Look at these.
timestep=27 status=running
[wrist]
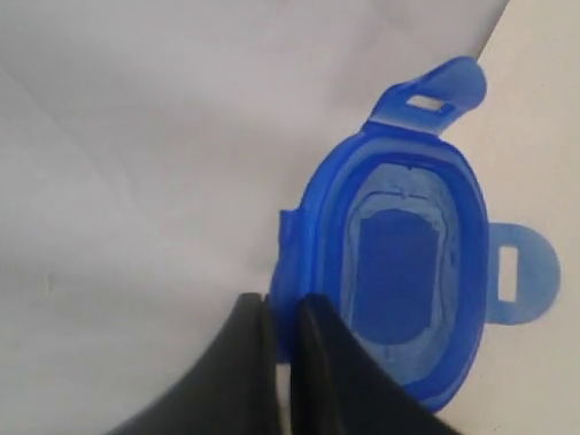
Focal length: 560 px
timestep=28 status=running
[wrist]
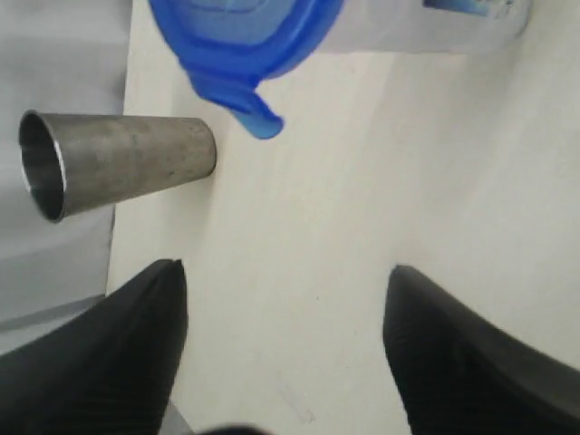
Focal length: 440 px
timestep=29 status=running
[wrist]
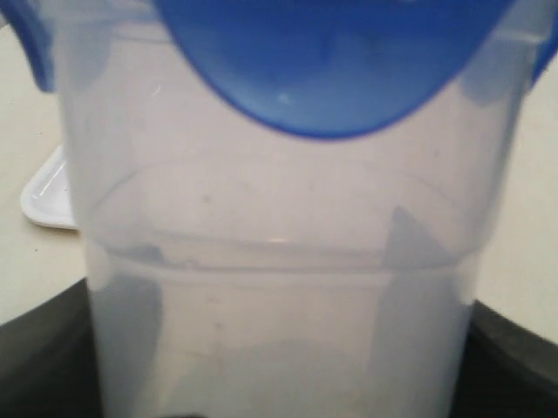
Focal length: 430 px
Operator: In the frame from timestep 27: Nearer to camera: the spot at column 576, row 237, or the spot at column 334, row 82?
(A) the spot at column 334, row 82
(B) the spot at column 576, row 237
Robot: B
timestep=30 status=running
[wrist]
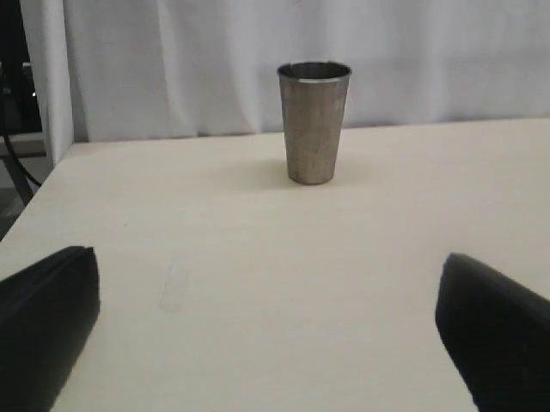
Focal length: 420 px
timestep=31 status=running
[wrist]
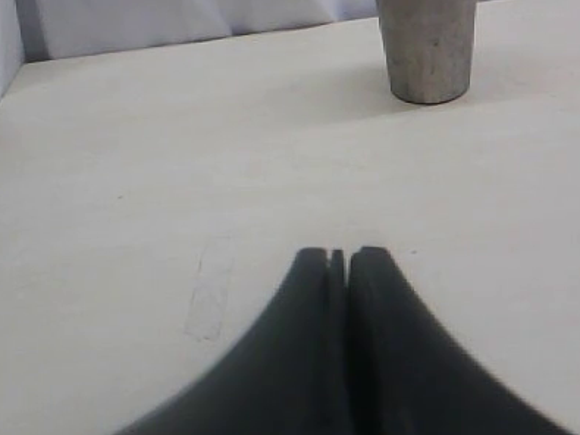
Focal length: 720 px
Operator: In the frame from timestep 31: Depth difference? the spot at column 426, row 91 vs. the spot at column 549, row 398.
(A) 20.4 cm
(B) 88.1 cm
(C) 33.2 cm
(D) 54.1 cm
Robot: A
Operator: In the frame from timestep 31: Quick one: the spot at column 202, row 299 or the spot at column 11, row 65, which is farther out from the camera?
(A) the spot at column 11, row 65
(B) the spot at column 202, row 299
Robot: A
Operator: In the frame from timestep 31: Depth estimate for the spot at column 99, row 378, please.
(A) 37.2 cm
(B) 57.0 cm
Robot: A
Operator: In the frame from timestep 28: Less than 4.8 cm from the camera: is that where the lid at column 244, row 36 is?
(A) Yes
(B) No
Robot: B
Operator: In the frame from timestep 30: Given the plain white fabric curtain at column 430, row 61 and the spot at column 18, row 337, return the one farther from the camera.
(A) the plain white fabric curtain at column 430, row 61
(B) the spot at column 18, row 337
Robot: A
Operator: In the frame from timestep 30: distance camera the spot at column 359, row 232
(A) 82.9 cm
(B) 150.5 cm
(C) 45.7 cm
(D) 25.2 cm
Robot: C
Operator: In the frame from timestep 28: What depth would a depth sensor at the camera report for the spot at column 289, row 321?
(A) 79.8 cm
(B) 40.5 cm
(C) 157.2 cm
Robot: B
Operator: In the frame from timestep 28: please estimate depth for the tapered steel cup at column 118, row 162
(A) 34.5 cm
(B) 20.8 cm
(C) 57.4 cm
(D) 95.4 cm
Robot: A
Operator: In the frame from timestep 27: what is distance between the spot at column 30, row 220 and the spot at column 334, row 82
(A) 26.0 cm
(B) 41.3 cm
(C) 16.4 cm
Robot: A
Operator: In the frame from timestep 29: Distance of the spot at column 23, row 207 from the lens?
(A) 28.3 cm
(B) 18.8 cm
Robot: A
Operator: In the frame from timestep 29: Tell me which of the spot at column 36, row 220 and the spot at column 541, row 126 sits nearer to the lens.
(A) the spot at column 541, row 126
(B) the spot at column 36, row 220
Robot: B
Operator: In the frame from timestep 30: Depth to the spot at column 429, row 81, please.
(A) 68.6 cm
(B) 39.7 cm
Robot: A
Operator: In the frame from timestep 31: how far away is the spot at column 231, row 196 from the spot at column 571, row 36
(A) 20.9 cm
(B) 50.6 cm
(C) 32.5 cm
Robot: C
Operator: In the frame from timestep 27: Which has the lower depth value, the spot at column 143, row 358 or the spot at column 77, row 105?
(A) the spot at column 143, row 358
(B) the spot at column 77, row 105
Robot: B
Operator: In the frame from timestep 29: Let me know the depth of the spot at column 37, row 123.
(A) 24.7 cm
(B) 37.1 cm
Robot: B
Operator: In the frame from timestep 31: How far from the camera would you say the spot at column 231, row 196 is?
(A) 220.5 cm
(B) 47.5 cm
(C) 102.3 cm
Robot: B
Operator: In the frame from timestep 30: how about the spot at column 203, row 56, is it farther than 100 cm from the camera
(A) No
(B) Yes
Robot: A
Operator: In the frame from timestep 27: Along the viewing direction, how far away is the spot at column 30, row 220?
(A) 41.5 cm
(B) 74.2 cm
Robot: A
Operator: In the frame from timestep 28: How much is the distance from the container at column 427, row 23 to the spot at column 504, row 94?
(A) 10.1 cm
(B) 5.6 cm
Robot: A
